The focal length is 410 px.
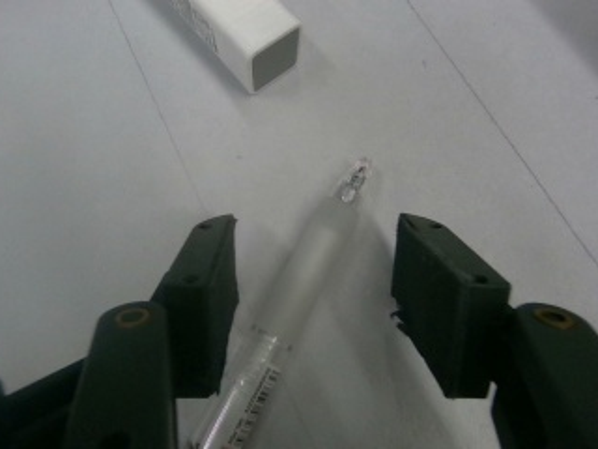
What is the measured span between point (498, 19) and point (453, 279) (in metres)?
0.11

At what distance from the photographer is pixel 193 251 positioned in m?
0.08

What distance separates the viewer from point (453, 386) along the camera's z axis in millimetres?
72

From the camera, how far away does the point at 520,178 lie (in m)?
0.12

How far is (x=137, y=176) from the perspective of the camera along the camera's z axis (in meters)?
0.12

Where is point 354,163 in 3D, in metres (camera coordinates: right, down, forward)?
(0.016, -0.018, 0.121)

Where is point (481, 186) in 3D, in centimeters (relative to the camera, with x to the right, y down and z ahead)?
(5.3, -1.1, 12.1)

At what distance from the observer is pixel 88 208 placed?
0.11m

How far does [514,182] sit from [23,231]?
0.14 meters

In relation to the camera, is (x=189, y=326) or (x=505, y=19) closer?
(x=189, y=326)

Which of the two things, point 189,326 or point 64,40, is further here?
point 64,40

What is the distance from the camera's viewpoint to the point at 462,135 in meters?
0.13

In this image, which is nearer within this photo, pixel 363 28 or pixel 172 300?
pixel 172 300

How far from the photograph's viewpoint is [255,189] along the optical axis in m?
0.12

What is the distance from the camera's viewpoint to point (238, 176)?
0.387ft

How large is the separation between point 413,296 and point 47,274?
3.74 inches

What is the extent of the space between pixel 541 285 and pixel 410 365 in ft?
0.14
